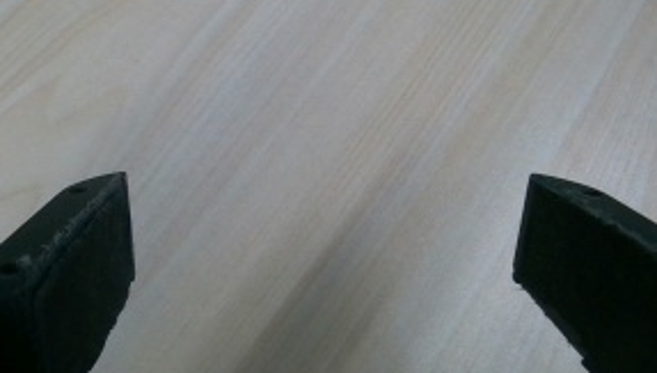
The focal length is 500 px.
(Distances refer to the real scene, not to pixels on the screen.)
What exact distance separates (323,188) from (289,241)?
2.0 cm

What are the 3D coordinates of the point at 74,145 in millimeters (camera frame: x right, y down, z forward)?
(-83, -13, 155)

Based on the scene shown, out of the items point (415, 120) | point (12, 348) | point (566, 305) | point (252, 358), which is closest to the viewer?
point (12, 348)

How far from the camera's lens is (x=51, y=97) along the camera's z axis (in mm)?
158

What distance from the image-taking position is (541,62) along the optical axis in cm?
18.0

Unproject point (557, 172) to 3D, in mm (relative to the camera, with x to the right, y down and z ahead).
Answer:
(74, -5, 169)

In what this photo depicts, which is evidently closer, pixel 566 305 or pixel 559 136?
pixel 566 305

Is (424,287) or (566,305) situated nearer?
(566,305)

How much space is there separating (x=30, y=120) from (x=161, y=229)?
5.9cm

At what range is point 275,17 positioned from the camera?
174 mm

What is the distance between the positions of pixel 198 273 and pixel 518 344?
0.320ft

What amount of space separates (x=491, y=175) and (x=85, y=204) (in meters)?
0.128

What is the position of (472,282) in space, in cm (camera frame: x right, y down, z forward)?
(4.3, 2.9, 15.7)

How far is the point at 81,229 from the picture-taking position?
2.88 inches

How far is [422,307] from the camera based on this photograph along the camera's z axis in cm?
15.3

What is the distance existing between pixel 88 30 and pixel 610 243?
16.7 cm

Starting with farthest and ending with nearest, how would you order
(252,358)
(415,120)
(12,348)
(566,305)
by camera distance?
1. (415,120)
2. (252,358)
3. (566,305)
4. (12,348)

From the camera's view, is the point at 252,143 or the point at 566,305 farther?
the point at 252,143

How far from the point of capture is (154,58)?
166 millimetres

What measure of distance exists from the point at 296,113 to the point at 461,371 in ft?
0.307

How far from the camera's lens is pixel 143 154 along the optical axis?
157mm

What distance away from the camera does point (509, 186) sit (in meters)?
0.166

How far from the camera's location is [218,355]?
0.471ft
